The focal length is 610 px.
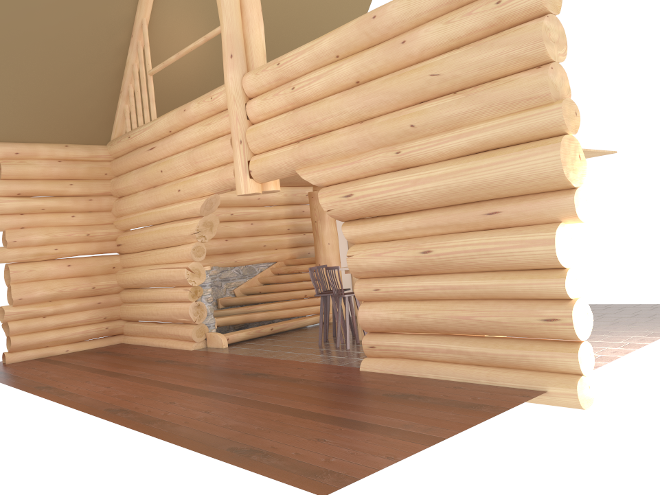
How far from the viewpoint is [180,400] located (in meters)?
7.21

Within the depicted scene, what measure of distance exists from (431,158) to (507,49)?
145 centimetres

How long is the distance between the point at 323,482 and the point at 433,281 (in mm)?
3295

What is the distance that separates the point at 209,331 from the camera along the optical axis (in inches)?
454

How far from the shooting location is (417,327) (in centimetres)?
720

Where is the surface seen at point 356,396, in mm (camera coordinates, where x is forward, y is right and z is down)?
(6529, 280, 1597)

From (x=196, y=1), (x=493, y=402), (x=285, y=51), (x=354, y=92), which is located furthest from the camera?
(x=285, y=51)

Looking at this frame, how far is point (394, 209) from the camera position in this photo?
7.41 meters

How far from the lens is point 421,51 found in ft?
23.0

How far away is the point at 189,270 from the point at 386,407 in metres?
6.35

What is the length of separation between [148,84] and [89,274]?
14.0ft

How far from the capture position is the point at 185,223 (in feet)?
37.3

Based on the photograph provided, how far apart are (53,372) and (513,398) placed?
7.89 m

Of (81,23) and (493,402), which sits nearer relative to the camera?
(493,402)

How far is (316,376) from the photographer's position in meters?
7.77

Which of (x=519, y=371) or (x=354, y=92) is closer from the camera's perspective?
(x=519, y=371)

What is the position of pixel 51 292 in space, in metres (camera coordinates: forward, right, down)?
(12.52, -5.70, 0.93)

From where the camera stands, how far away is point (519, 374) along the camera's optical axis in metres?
6.22

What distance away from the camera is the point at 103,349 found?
12.7m

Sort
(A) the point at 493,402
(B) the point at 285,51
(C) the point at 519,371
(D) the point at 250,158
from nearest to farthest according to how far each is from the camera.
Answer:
(A) the point at 493,402, (C) the point at 519,371, (D) the point at 250,158, (B) the point at 285,51

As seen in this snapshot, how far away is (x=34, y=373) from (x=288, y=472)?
25.2ft

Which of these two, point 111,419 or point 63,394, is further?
point 63,394

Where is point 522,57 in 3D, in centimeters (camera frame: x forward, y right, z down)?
(600, 191, -188)
